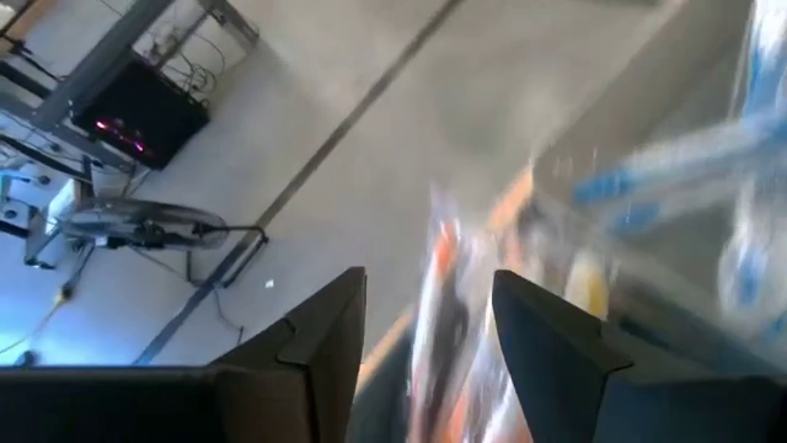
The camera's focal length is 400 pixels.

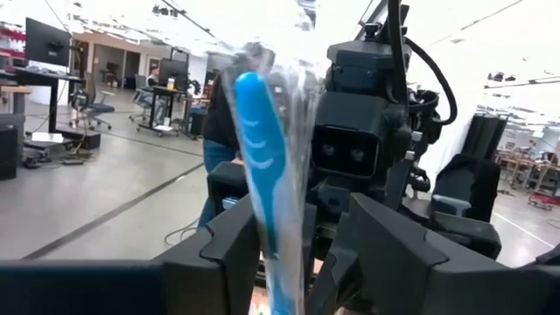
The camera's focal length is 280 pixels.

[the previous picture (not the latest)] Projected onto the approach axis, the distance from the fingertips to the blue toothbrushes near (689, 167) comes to 3.0 in.
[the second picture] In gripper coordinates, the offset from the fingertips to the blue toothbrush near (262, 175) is 0.6 in left, 1.0 in up and 1.1 in back.
